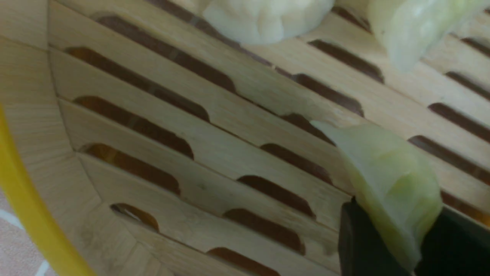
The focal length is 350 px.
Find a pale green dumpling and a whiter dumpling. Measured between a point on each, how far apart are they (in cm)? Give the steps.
Pale green dumpling: at (392, 175), depth ≈ 10.5 cm
Whiter dumpling: at (254, 21), depth ≈ 10.8 cm
Offset across the image ≈ 6.3 cm
Depth offset = 10.8 − 10.5 = 0.3 cm
Distance = √(offset across the image² + depth offset²) = √(6.3² + 0.3²) = 6.3 cm
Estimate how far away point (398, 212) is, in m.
0.10
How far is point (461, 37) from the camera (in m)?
0.11
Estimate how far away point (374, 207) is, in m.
0.10
